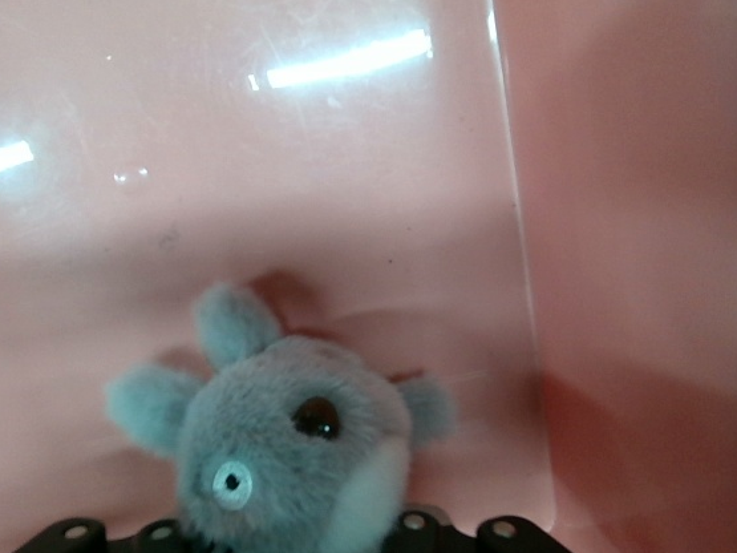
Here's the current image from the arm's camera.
Q: Please tell me whether the spot at 517,84 or the spot at 628,283 is farther from the camera.
A: It would be the spot at 517,84.
Q: Which of the spot at 203,209 and the spot at 675,88 is at the front, depth-wise?
A: I'd say the spot at 675,88.
Q: From the camera, how far is the spot at 225,448?
A: The depth is 4.1 in.
Q: What's the as-the-crow-flies distance from the spot at 517,84 to the spot at 499,223?
A: The distance is about 1.5 in.
Q: What depth would a depth sensor at the camera report for the spot at 499,223?
A: Looks like 6.0 in.
